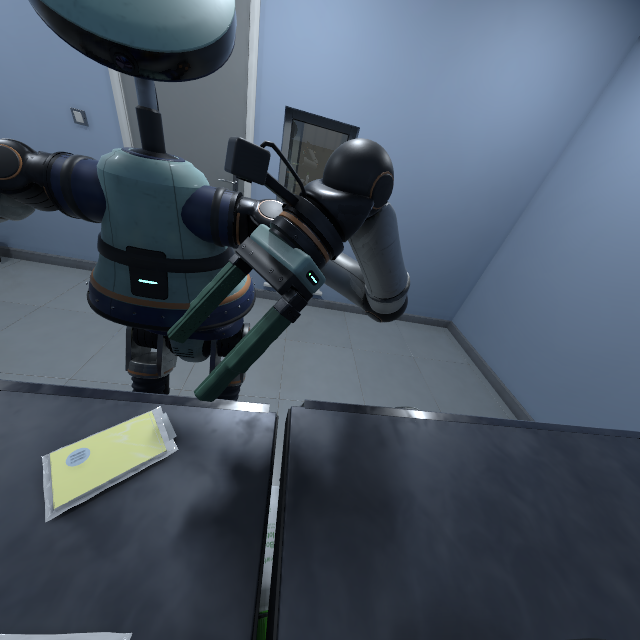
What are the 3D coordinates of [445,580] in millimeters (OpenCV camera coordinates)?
(101, 209, 193)

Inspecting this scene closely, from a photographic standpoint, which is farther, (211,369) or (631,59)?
(631,59)

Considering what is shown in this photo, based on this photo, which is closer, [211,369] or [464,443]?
[464,443]

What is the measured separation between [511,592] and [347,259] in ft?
1.50

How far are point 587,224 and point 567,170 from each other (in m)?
0.52

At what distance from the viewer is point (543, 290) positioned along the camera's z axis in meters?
1.88

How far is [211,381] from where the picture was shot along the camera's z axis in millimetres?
199

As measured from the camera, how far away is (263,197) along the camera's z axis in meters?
1.98

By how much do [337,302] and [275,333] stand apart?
2410mm

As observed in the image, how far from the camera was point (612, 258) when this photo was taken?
150.6cm

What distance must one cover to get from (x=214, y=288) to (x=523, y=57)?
257.6cm

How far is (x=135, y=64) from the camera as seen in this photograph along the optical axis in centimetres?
33.9

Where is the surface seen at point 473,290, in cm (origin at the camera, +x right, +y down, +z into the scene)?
(163.8, -31.5, 257.3)

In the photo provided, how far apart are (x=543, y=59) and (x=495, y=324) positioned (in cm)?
188.2

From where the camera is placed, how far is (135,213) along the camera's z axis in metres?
0.44

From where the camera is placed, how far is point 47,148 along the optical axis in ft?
5.68

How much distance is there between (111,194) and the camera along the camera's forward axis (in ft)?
1.41

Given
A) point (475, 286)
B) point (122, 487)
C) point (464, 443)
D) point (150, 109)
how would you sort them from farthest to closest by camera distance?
point (475, 286), point (150, 109), point (464, 443), point (122, 487)

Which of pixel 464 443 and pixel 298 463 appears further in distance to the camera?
pixel 464 443

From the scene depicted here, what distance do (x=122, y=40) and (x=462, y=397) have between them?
7.908ft

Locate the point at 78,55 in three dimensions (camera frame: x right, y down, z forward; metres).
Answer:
(-1.479, -1.620, 1.477)

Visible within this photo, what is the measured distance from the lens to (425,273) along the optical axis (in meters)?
2.45

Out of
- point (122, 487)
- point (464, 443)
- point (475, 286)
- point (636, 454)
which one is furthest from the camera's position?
point (475, 286)
